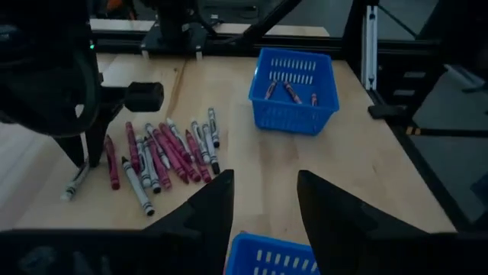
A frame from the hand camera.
### To approach the silvery-grey crayon at (x=146, y=205) from its side facing away from the gripper, should you come in from the right or left, in the camera's view?
left

### If the photo were flipped upside down, which of the silvery-grey crayon at (x=146, y=205) or the grey crayon at (x=212, y=121) would end up nearer the bottom edge?
the grey crayon

